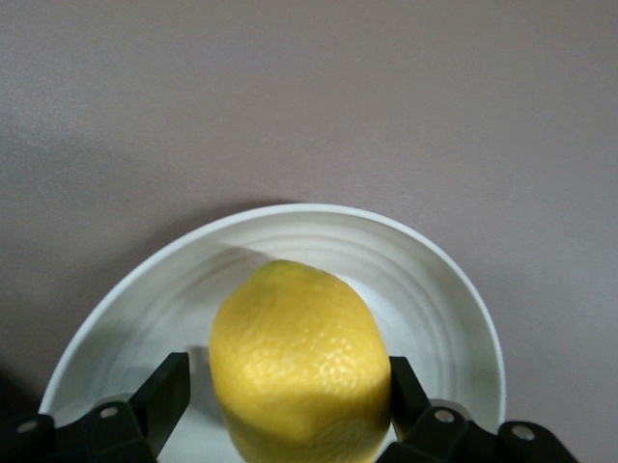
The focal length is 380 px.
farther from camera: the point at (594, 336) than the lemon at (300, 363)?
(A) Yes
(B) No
A

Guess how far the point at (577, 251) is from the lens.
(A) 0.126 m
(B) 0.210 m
B

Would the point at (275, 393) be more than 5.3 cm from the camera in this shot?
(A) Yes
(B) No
A

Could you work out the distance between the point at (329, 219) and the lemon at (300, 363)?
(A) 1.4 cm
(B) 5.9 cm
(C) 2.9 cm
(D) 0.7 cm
B

